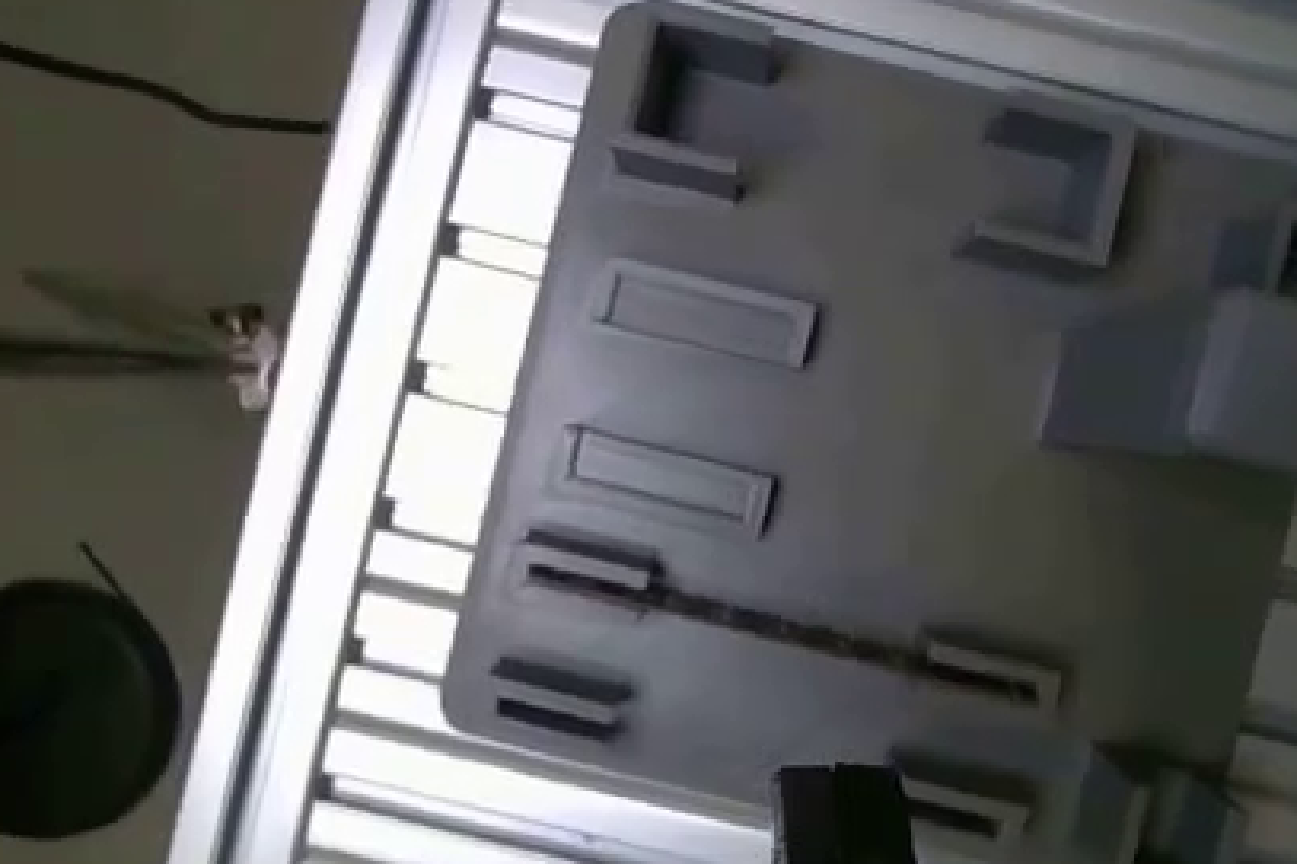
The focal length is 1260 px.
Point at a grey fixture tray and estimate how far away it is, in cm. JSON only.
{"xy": [874, 317], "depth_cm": 34.5}
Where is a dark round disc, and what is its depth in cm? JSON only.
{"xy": [46, 687], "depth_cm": 113.6}
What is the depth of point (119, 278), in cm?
115.7
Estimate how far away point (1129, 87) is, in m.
0.35
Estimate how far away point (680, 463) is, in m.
0.34
